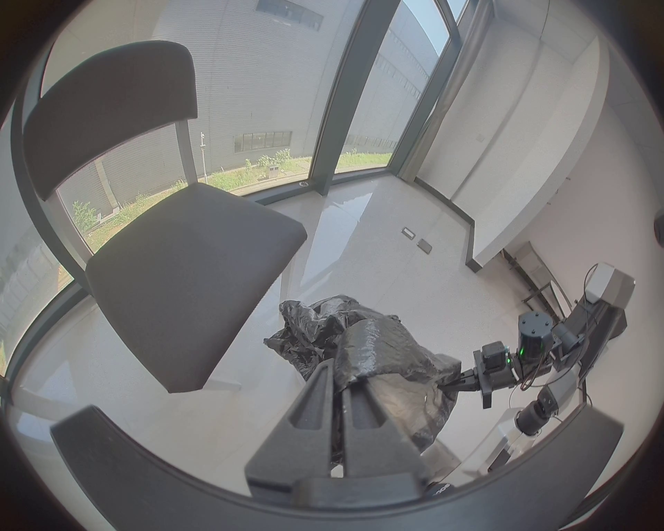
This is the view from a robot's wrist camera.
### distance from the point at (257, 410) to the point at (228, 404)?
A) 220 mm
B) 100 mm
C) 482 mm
B)

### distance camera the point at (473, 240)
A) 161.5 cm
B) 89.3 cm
A)

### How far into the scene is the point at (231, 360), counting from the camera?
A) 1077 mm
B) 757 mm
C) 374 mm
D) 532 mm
D)

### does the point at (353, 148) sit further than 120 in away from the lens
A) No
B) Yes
A)

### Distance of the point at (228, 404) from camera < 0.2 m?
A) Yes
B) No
B)

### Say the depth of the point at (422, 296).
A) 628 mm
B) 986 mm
B)

